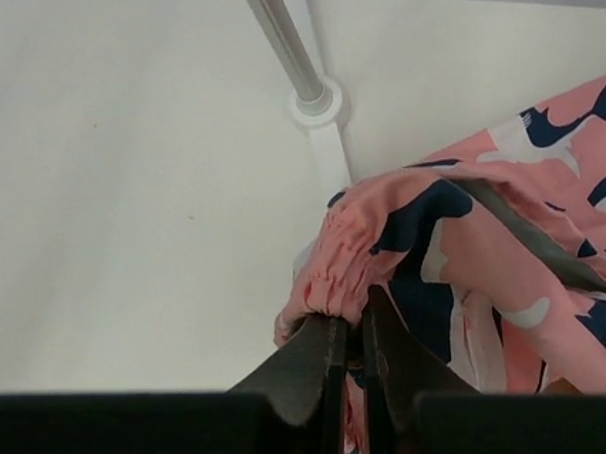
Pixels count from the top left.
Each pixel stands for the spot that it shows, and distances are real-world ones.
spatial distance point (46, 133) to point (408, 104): 39.8 cm
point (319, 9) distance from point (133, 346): 40.0 cm
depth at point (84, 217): 60.0 cm
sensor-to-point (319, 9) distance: 60.9 cm
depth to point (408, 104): 55.5 cm
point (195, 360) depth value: 53.1 cm
